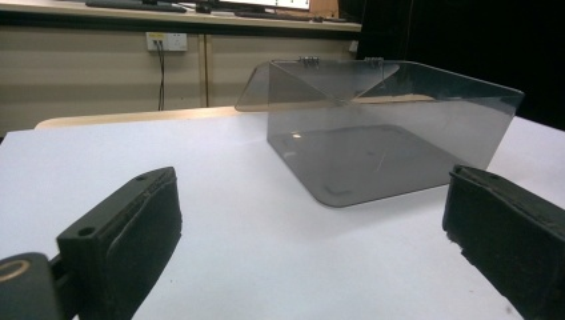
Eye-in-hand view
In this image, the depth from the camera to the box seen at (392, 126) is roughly 9.2 inches.
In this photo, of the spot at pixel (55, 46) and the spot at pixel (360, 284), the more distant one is the spot at pixel (55, 46).
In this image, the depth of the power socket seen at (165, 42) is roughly 50.5 inches.
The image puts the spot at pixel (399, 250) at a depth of 8.7 inches.
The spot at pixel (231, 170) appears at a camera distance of 11.9 inches.
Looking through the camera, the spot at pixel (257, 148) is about 13.7 inches away.
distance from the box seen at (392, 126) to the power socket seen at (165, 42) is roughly 51.7 inches
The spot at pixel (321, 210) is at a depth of 10.1 inches.
